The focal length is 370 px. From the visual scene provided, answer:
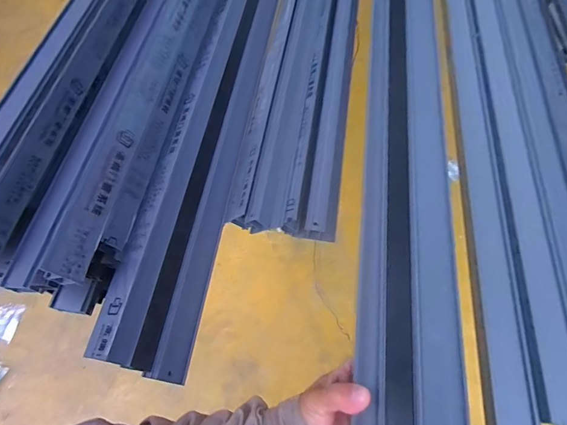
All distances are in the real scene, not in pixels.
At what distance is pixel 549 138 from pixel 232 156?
0.49 m

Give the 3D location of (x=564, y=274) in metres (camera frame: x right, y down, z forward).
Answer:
(0.356, 0.079, 0.498)

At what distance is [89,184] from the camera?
376 mm

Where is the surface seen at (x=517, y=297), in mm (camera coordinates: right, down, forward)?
(292, 106, 486)

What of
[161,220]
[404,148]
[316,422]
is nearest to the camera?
[316,422]

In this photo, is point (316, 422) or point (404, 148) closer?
point (316, 422)

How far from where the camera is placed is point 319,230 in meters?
0.50

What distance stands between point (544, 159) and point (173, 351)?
0.59 m

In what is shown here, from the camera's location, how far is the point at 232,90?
60.0cm

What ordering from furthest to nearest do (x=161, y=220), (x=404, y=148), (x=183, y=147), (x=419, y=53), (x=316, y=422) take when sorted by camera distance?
1. (x=419, y=53)
2. (x=404, y=148)
3. (x=183, y=147)
4. (x=161, y=220)
5. (x=316, y=422)

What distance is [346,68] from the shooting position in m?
0.66

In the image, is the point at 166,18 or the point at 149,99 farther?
the point at 166,18

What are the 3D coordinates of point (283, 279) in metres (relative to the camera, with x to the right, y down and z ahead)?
(-0.004, 0.277, 1.516)

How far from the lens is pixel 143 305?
1.281 ft

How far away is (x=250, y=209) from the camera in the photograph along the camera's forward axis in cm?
49.8

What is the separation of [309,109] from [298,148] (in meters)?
0.08

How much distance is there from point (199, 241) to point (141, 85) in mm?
215

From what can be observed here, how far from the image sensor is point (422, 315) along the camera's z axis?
42.3 cm

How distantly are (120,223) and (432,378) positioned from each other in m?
0.38

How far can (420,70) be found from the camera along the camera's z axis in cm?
62.5

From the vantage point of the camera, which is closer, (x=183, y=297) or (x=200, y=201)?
(x=183, y=297)

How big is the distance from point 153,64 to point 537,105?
0.60 metres

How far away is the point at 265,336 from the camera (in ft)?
4.71
